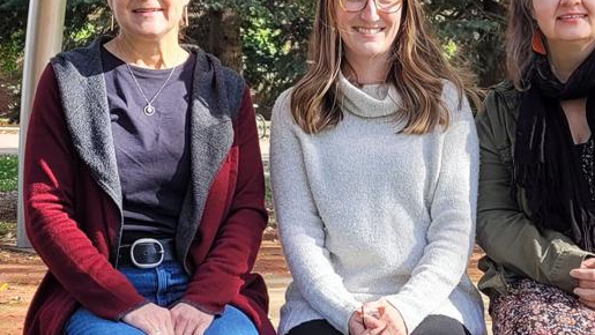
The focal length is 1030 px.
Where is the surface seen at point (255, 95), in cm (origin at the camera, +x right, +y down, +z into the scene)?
(-55, -96, 1384)

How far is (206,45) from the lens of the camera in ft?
38.5

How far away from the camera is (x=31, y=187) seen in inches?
118

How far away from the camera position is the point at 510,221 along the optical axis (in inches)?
125

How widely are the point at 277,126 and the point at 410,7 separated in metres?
0.57

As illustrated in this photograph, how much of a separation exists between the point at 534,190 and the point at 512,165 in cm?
13

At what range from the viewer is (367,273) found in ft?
10.2

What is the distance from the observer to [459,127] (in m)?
3.18

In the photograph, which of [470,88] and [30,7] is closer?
[470,88]

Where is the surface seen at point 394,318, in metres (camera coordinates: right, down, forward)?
(0.27, 0.42, 2.84)

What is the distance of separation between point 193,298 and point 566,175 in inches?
46.2

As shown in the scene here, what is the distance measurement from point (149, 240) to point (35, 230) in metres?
0.32

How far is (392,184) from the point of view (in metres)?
3.12

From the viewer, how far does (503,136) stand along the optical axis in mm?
3270

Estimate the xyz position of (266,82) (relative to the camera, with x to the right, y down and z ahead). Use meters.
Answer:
(-0.41, -1.13, 13.76)

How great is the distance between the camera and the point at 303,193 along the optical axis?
3.17 metres

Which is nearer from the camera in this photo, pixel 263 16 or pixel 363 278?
pixel 363 278

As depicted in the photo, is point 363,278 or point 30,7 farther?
point 30,7

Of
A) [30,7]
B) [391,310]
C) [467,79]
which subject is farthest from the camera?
[30,7]

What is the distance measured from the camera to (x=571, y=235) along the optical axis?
312cm

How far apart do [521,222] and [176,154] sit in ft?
3.52

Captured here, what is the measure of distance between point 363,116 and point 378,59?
21 cm

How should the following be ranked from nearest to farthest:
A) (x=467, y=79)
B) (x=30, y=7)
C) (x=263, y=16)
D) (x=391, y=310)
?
(x=391, y=310) < (x=467, y=79) < (x=30, y=7) < (x=263, y=16)
